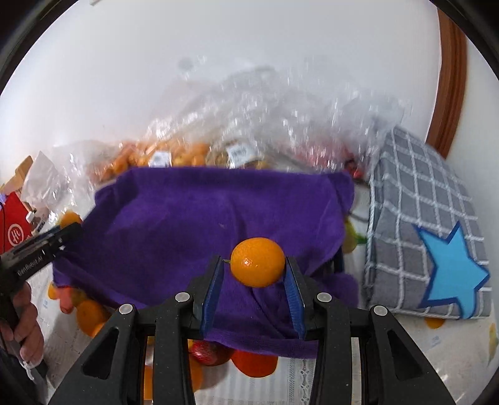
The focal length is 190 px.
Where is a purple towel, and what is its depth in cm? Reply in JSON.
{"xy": [155, 228], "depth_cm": 22.9}
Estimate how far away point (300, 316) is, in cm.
7.3
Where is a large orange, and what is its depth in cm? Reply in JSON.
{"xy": [257, 260], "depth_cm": 10.7}
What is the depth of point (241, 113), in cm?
31.1
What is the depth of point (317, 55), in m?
0.265
